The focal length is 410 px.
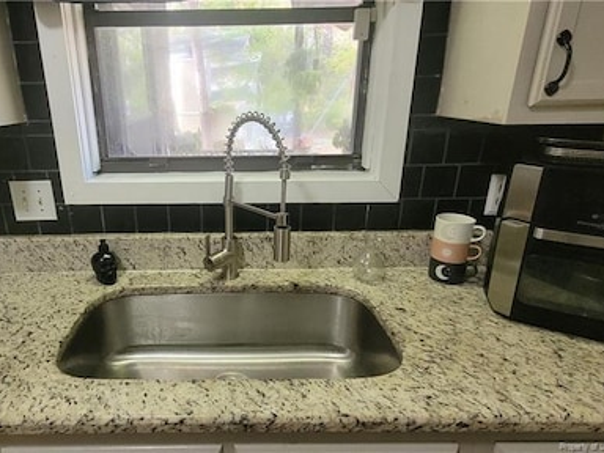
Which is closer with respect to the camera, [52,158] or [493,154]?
[52,158]

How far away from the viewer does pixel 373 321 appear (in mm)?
1094

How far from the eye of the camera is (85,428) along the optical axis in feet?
2.03

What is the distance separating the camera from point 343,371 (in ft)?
3.87

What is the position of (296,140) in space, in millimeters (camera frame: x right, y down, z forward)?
(-26, -251, 1214)

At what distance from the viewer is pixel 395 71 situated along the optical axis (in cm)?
110

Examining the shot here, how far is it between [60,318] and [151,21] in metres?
0.80

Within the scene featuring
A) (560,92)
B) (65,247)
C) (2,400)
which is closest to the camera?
(2,400)

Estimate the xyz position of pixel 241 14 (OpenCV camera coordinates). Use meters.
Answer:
(-0.17, -0.56, 1.06)

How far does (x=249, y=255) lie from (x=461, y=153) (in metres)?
0.64

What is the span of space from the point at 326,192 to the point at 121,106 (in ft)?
2.09

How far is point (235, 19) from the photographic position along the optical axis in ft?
3.49

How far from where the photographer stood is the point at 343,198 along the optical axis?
119 cm

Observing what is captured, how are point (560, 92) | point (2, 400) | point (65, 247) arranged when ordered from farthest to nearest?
point (65, 247) > point (560, 92) > point (2, 400)

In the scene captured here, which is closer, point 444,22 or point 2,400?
point 2,400

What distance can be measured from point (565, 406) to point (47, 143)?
49.6 inches

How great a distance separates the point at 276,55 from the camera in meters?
1.12

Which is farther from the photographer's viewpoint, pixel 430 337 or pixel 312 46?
pixel 312 46

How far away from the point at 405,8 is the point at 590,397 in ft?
2.93

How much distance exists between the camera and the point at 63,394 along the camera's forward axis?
2.16ft

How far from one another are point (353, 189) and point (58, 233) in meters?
0.86

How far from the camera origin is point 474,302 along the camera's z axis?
1113mm

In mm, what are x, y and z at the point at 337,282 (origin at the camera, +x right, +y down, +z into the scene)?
(86, 154, 1167)
